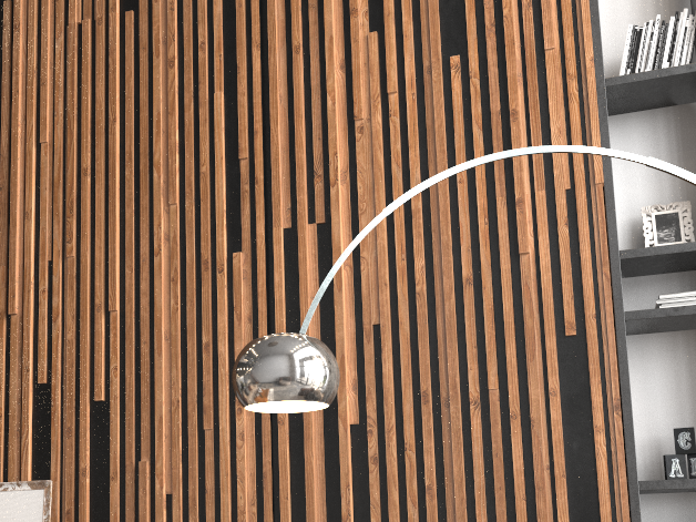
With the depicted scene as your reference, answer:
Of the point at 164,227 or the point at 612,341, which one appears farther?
the point at 164,227

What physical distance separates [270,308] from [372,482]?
3.21ft

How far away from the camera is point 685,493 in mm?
4433

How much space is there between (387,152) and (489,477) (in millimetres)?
1598

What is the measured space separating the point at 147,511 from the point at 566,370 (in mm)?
2051

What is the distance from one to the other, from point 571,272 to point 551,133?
0.64m

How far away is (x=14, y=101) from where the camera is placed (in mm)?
5338

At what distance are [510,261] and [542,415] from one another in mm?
702

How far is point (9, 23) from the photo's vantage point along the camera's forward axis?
18.1ft

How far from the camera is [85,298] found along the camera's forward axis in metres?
4.92

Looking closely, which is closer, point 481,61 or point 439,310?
point 439,310

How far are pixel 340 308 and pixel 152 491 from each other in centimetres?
128

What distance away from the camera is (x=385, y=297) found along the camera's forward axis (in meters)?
4.51

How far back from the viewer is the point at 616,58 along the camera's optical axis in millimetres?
5081

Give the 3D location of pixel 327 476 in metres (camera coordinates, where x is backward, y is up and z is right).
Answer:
(-4.37, -0.98, -0.09)

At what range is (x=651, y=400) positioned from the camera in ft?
15.0

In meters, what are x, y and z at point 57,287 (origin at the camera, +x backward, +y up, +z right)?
(-4.99, -0.13, -1.52)

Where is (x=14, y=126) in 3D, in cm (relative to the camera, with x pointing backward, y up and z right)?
(-530, 73, -181)

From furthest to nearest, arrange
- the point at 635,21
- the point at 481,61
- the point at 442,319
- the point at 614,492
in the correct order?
the point at 635,21, the point at 481,61, the point at 442,319, the point at 614,492

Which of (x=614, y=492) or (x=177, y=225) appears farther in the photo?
(x=177, y=225)

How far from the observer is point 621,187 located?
4.90 metres

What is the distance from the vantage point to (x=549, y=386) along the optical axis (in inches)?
166

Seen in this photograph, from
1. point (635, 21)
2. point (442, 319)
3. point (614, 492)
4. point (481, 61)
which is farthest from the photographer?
point (635, 21)
